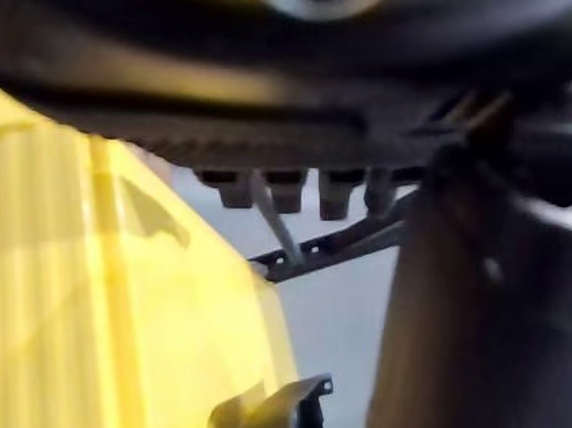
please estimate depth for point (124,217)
roughly 6.5 inches
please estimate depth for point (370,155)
roughly 2.6 inches
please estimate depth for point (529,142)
roughly 2.0 inches
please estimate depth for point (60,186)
roughly 6.0 inches
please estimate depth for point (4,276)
roughly 5.6 inches
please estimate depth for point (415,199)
roughly 2.6 inches
